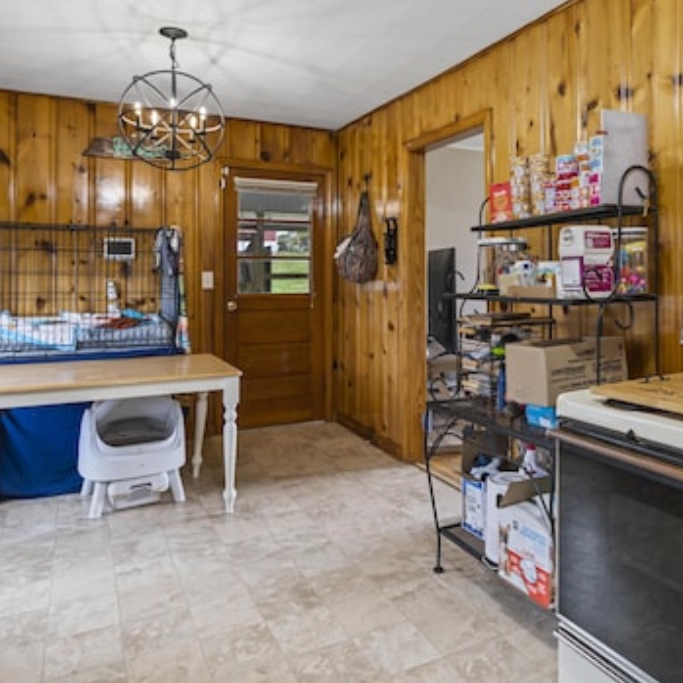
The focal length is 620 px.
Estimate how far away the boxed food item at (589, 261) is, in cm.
204.9
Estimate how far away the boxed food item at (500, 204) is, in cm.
256.1
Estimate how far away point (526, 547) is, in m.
2.096
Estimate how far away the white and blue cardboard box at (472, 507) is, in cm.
250.6
